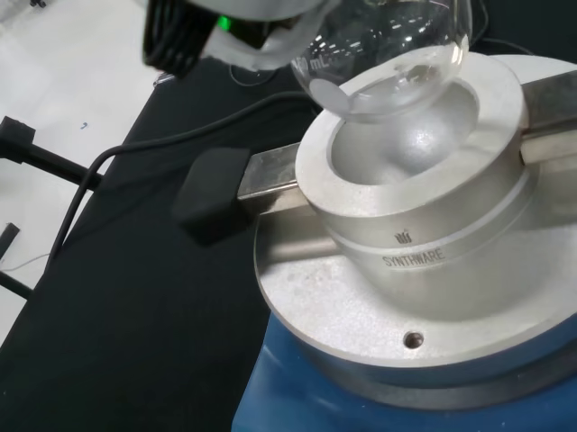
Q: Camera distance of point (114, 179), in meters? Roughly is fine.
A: Estimated at 0.53 meters.
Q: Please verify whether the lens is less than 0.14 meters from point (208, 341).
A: no
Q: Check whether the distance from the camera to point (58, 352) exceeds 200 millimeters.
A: yes
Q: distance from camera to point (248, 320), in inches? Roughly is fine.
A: Roughly 13 inches from the viewpoint.
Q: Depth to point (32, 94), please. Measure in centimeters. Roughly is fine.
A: 353 centimeters.
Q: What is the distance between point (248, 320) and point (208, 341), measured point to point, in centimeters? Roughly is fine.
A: 3 centimeters or so.
